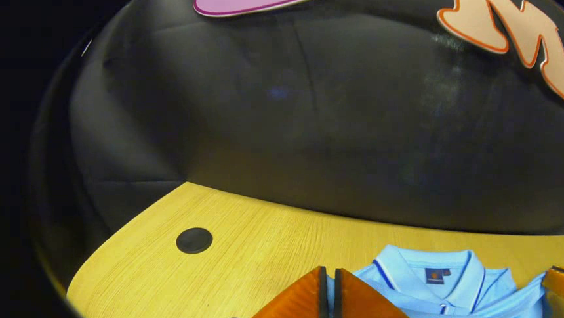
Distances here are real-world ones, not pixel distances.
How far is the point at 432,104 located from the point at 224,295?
32.3 cm

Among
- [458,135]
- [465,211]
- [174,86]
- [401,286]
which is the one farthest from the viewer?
[174,86]

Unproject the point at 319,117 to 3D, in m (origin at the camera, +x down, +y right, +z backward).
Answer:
(-0.056, 0.042, -0.239)

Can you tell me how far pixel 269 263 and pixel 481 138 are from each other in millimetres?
312

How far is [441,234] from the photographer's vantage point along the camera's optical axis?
231mm

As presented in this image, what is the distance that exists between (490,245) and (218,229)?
42.9 centimetres

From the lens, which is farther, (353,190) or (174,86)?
(174,86)

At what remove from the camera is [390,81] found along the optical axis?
19.5 centimetres

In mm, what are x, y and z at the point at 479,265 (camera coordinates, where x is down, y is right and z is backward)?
(151, 244, -142)

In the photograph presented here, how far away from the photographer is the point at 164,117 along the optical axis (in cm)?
31.8

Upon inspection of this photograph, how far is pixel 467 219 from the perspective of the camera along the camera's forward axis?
0.213 m

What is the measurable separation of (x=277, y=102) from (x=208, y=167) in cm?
16.7

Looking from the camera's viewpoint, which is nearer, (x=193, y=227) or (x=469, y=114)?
(x=469, y=114)

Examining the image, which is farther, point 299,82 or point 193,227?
point 193,227

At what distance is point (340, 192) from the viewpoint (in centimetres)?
27.0

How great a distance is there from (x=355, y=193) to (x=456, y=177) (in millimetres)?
144

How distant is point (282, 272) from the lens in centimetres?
19.5

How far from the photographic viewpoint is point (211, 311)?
0.466ft

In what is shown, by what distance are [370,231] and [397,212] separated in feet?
0.164

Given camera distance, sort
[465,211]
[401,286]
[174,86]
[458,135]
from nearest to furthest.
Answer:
[401,286] → [458,135] → [465,211] → [174,86]

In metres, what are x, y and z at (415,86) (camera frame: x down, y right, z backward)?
(-0.098, 0.140, -0.186)

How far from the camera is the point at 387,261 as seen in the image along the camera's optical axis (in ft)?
0.649

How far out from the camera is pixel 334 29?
0.193 m
